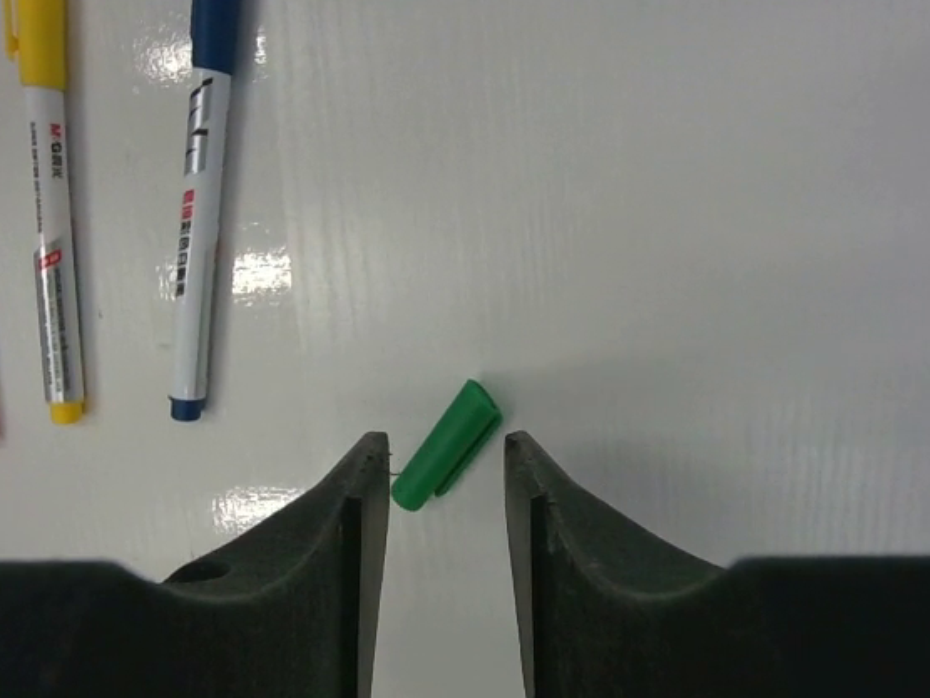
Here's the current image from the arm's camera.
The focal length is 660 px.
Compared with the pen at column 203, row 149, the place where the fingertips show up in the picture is lower.
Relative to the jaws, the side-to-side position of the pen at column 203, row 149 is 6.6 centimetres to the left.
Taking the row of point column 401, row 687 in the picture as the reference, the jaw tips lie above it.
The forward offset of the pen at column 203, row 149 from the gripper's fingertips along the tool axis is 7.8 centimetres.
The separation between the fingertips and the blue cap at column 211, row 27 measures 12.4 centimetres.
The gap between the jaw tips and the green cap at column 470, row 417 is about 2.9 centimetres.
